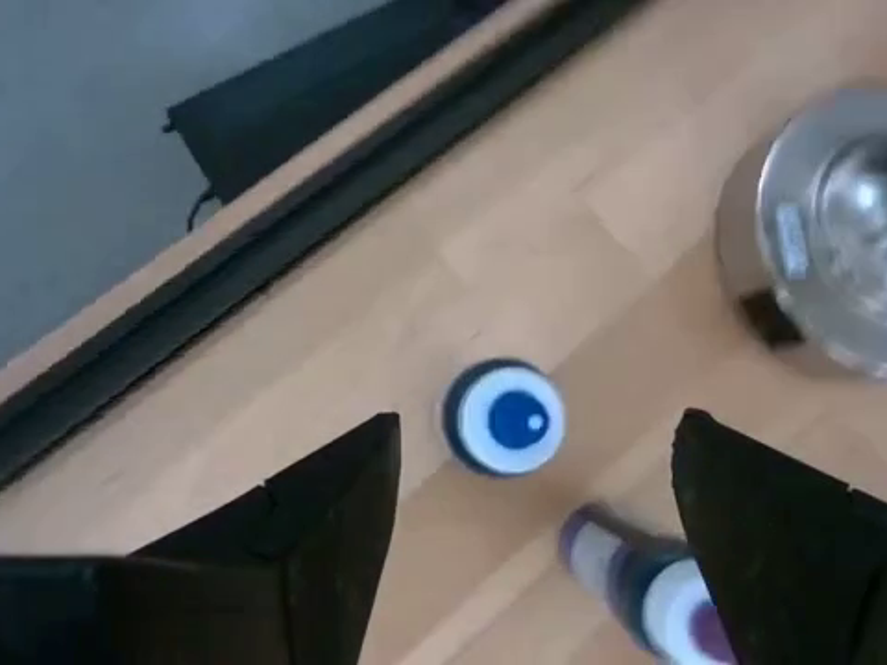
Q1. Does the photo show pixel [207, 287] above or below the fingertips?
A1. above

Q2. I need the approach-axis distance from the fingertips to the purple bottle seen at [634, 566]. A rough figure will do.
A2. roughly 2 inches

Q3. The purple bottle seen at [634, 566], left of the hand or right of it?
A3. right

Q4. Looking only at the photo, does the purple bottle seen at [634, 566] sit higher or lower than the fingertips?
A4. lower

